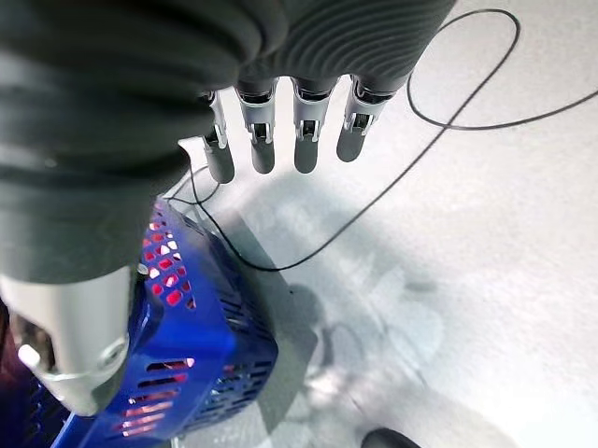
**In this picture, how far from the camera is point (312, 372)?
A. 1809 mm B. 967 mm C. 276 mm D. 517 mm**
D.

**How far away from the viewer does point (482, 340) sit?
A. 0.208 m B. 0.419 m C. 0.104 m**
B.

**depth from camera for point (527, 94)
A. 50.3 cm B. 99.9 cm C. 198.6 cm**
A.

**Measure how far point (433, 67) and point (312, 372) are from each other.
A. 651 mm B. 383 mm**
A.

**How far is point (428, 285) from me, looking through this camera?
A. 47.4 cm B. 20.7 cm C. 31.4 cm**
A.

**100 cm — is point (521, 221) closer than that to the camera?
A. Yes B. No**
A.

